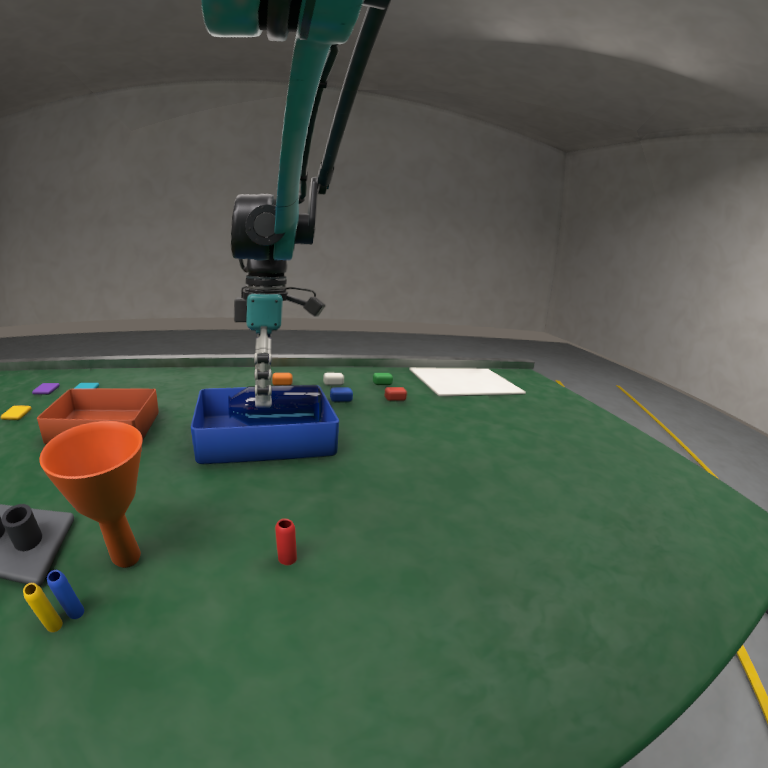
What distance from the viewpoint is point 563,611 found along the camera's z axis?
0.992ft

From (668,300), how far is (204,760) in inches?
268.39

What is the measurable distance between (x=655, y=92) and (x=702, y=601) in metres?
5.979

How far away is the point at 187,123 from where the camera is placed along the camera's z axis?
14.889 ft

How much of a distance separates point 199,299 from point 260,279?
19.972 ft

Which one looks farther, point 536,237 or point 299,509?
point 536,237

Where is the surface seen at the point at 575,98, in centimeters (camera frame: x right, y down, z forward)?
(293.7, -437.8, 402.8)

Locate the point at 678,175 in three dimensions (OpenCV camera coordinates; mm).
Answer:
(4818, -3411, 4099)

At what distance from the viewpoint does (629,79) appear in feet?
9.732

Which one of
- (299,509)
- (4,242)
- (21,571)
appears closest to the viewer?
(21,571)

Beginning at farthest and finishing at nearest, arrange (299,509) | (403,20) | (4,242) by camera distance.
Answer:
(4,242) > (403,20) > (299,509)

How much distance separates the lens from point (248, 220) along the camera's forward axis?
0.374 metres

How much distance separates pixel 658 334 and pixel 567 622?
6519 mm

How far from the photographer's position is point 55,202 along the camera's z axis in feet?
13.732

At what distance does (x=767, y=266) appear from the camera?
116.56 inches

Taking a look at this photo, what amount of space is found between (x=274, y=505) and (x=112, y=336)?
211.55 inches

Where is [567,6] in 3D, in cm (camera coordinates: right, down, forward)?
(184.3, -379.2, 203.5)

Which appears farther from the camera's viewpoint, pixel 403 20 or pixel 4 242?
pixel 4 242

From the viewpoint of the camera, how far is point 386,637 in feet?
0.908

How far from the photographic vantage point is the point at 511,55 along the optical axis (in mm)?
3334

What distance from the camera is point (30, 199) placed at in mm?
3949

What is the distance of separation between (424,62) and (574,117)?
280.0 cm
